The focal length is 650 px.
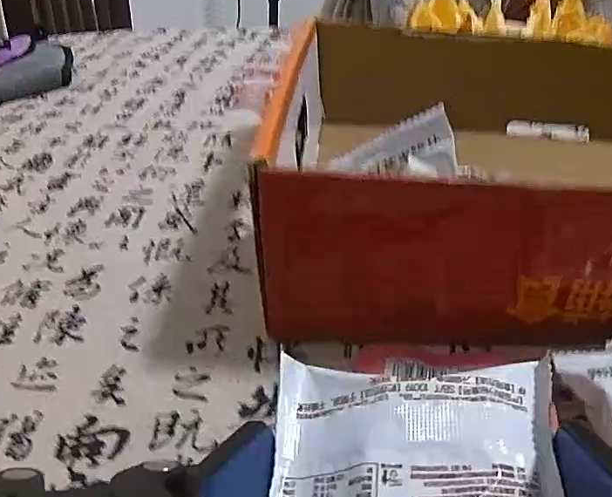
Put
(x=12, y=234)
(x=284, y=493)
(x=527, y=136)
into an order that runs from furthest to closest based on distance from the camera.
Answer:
(x=527, y=136) > (x=12, y=234) > (x=284, y=493)

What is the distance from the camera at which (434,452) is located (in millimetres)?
136

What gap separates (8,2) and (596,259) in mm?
847

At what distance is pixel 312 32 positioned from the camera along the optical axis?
37.6cm

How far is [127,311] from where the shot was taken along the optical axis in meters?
0.261

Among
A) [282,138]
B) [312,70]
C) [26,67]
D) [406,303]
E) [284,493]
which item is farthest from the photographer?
[26,67]

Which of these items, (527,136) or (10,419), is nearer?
(10,419)

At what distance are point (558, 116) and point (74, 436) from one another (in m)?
0.358

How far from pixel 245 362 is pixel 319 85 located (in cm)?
22.9

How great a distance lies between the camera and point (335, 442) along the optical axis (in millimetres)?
145

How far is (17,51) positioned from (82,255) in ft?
1.339

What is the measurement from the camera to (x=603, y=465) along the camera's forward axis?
10.6 cm

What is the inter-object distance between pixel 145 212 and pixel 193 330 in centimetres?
10.5

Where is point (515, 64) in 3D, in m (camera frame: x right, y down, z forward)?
(0.133, -0.121, 0.396)

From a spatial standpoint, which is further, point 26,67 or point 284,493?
point 26,67

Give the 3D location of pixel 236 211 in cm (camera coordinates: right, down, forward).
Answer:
(-3.5, -1.9, 33.1)

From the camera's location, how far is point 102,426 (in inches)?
8.17

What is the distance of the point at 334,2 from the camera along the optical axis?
1.254 m

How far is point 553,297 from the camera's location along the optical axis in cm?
22.1

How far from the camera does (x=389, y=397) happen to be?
150mm

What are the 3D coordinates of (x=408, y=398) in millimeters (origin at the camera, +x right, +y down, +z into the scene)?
(23, 35, 148)

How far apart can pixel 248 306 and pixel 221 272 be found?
0.029 m

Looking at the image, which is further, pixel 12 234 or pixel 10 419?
pixel 12 234
